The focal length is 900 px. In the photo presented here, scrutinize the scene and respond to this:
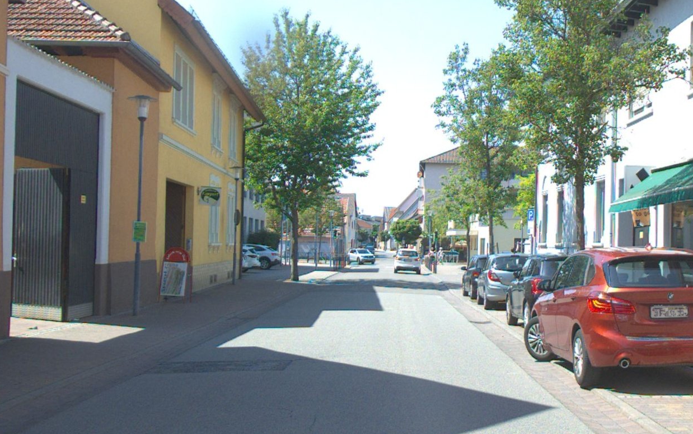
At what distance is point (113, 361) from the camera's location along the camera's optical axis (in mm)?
11653

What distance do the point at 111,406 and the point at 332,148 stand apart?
33773 millimetres

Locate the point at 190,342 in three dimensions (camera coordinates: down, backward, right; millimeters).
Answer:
(1788, -13719, -2330)

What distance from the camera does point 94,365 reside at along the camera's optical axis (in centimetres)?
1111

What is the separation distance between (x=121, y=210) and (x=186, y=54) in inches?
319

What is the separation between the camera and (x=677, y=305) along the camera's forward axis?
32.1 feet

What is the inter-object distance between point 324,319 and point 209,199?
13197 millimetres

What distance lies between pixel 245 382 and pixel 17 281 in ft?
34.3

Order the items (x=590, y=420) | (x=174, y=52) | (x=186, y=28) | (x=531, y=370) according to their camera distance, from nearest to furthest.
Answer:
(x=590, y=420)
(x=531, y=370)
(x=174, y=52)
(x=186, y=28)

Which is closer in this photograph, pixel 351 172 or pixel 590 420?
pixel 590 420

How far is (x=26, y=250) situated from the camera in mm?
18280

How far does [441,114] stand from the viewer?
28.9 m

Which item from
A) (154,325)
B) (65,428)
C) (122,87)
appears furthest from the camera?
(122,87)

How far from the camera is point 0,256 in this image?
47.8ft

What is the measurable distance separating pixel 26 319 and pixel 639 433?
38.4ft

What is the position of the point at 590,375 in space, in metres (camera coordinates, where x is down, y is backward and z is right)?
(1.73, -10.09, 2.78)

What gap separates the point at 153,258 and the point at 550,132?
40.3 ft

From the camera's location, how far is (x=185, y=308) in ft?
66.8

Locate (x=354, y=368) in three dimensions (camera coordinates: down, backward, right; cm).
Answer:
(171, -1072, 9)

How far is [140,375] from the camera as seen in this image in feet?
32.7

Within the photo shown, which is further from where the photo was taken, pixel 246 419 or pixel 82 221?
pixel 82 221

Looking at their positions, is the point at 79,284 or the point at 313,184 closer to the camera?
the point at 79,284

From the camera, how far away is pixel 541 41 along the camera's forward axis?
14404 mm
